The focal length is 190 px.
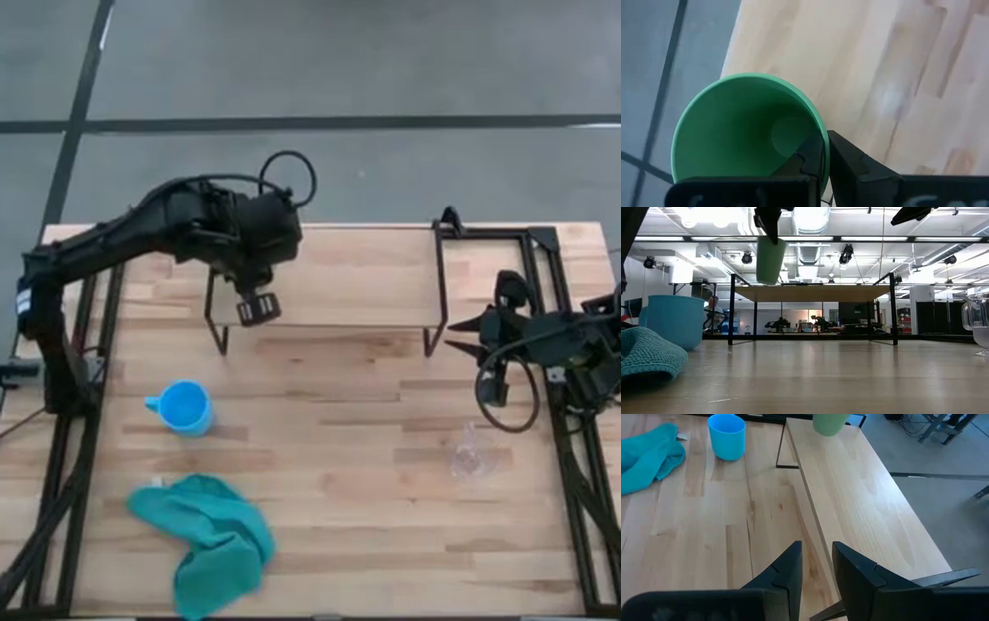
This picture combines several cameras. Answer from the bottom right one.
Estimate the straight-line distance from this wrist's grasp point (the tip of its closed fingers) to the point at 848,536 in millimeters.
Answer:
175

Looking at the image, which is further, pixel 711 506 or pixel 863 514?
pixel 711 506

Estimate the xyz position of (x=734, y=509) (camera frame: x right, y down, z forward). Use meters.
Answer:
(-0.158, -0.017, 0.425)

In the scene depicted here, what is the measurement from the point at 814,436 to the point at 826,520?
219 millimetres

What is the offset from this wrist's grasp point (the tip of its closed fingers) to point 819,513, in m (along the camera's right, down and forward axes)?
(0.013, -0.024, 0.178)

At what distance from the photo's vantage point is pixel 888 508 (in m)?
0.333

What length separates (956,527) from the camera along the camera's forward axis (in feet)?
6.584

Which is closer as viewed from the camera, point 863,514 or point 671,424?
point 863,514

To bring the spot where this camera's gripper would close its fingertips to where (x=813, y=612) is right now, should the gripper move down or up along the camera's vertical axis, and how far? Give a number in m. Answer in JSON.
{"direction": "down", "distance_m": 0.157}

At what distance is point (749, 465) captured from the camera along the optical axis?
0.514 metres

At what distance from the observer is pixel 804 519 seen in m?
0.459

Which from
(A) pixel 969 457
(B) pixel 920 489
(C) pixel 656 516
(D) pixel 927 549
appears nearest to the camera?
(D) pixel 927 549

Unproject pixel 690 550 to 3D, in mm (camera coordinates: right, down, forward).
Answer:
(-215, 62, 351)

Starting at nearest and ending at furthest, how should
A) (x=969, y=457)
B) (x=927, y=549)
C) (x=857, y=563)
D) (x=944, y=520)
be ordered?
1. (x=857, y=563)
2. (x=927, y=549)
3. (x=944, y=520)
4. (x=969, y=457)

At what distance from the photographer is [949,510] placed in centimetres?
215.0

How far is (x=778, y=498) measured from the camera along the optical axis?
0.475m

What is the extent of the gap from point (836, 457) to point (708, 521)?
0.296 m

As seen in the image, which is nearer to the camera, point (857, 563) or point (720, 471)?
point (857, 563)

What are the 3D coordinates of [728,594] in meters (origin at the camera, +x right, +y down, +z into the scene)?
(-0.014, 0.014, 0.035)

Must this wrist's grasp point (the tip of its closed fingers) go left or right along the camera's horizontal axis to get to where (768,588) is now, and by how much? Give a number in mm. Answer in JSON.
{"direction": "left", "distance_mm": 21}

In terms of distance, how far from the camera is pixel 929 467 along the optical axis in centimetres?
259.4

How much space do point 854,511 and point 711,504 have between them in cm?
31.1

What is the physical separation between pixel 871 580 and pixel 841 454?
36.4cm

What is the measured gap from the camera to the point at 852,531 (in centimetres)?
28.3

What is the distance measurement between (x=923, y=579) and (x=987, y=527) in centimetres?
276.3

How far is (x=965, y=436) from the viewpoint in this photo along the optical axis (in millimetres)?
3613

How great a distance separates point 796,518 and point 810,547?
8.3 cm
